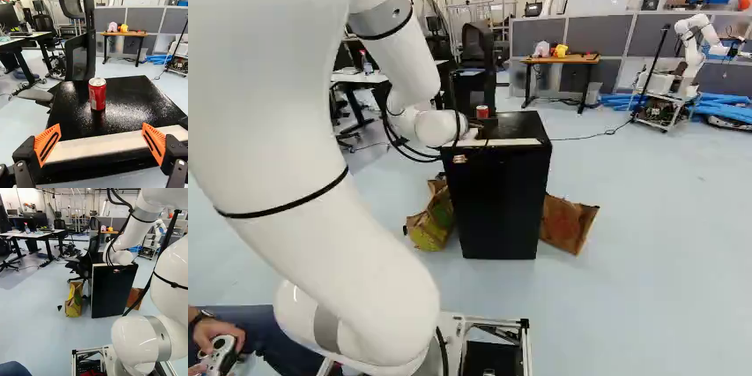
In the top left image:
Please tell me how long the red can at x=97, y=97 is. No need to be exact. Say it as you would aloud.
Eleven centimetres

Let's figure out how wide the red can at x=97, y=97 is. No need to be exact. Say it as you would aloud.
Five centimetres

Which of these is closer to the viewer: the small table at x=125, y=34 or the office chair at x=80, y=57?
The office chair

